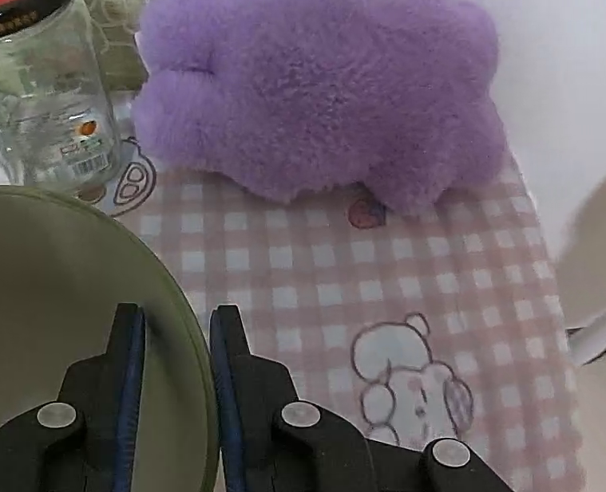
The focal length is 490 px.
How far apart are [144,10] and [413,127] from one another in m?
0.171

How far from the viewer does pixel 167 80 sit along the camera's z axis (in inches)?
10.31

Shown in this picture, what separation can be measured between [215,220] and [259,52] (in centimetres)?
10.0

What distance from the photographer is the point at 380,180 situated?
28.1 cm

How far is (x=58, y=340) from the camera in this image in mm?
140

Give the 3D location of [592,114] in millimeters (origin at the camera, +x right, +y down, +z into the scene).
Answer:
(289, -112, 405)

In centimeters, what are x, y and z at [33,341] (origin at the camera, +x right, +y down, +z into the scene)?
(-8.5, 3.3, 14.0)

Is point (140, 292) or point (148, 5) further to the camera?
point (148, 5)

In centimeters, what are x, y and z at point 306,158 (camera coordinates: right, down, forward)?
(0.2, -4.7, 26.2)

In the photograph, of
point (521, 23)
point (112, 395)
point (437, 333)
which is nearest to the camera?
point (112, 395)

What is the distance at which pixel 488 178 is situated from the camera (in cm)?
29.7

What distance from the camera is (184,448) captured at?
10.2 cm

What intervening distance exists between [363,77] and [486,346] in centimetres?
16.2

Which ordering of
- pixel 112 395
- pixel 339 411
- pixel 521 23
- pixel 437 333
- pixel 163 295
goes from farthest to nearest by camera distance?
pixel 521 23
pixel 437 333
pixel 339 411
pixel 163 295
pixel 112 395

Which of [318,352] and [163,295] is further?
[318,352]

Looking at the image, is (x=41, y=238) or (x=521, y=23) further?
(x=521, y=23)

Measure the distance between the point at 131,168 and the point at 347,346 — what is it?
0.172 meters

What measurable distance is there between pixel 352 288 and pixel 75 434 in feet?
0.697

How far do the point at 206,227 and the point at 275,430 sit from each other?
0.211 metres

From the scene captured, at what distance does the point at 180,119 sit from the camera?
26.0 cm

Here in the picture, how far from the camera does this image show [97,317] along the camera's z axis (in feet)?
0.442

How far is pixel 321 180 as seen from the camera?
0.279 metres

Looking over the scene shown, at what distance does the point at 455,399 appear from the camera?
0.249 meters
